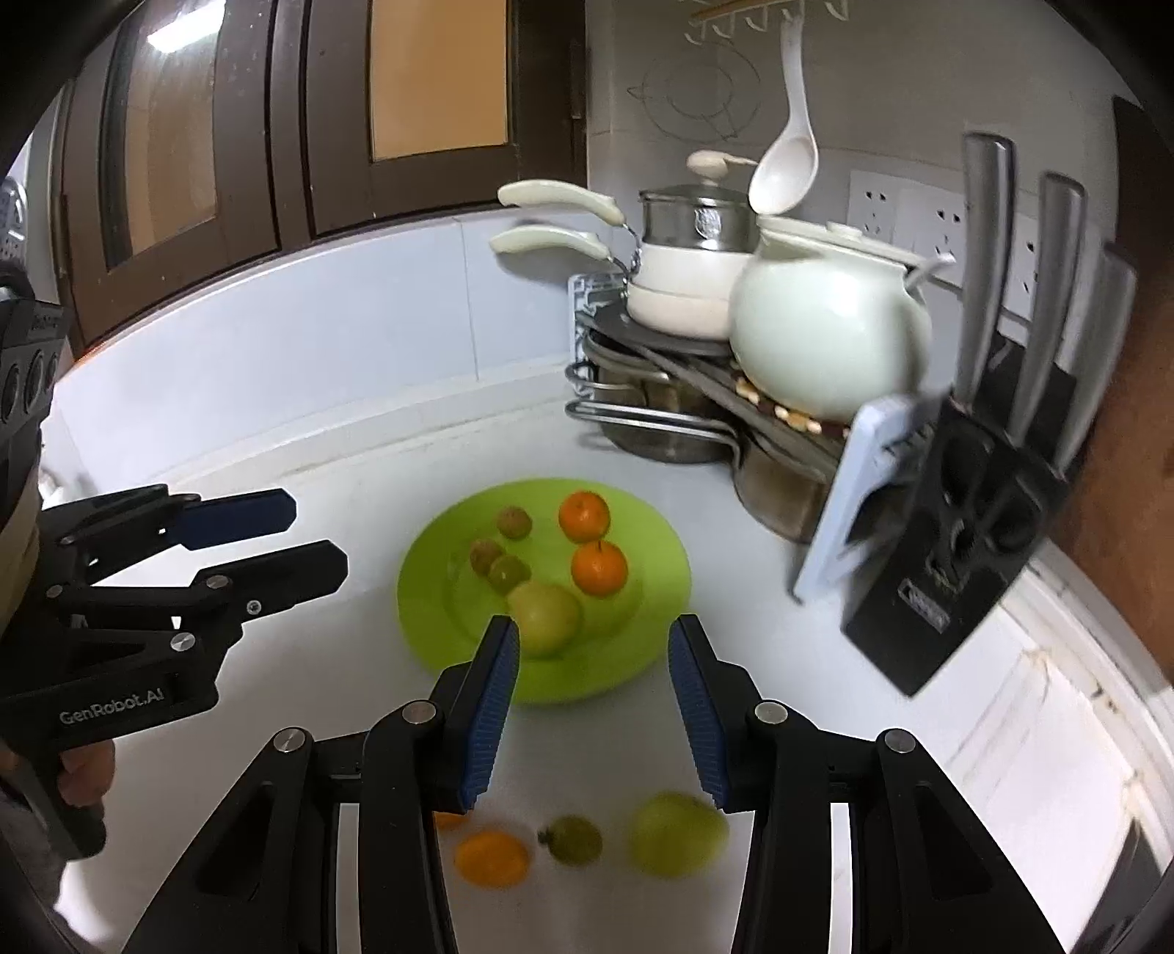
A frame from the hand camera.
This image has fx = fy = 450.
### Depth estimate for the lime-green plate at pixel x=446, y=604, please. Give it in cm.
31.6 cm

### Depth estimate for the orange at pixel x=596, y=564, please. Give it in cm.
31.2 cm

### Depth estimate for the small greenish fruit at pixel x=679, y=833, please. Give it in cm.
16.2 cm

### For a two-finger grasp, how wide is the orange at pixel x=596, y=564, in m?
0.039 m

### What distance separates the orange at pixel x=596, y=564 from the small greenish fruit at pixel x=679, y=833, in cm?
18.8 cm

